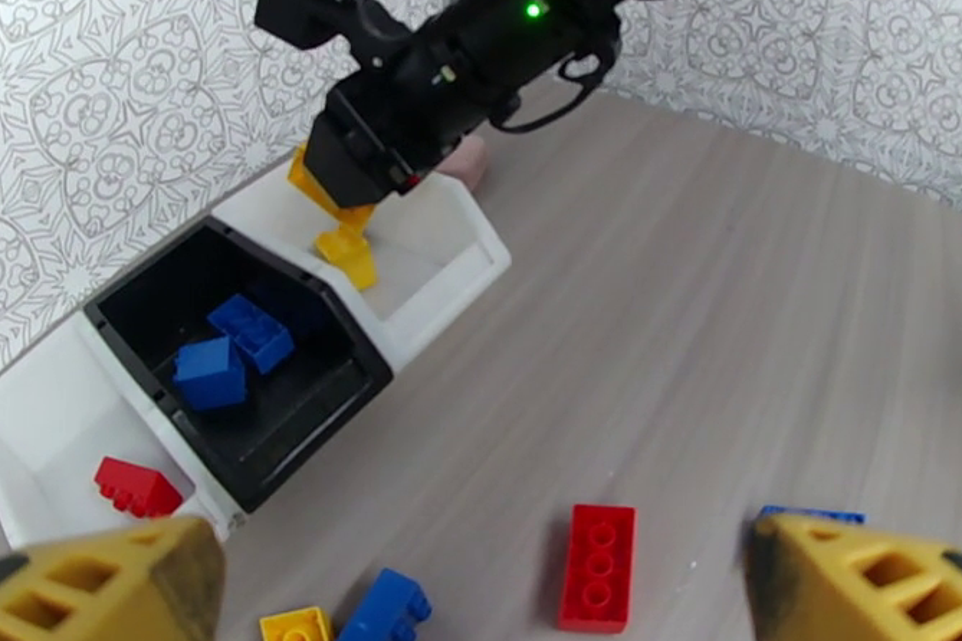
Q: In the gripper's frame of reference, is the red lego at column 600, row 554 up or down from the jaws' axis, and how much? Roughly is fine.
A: 15 cm down
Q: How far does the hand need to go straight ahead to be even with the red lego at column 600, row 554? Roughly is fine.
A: Approximately 11 cm
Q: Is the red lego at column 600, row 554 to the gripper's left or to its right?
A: Right
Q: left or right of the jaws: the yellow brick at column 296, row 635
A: Left
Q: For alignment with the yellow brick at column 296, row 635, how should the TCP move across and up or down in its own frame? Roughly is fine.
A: 9 cm to the left and 18 cm down
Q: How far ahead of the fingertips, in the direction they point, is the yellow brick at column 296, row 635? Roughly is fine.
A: Approximately 7 cm
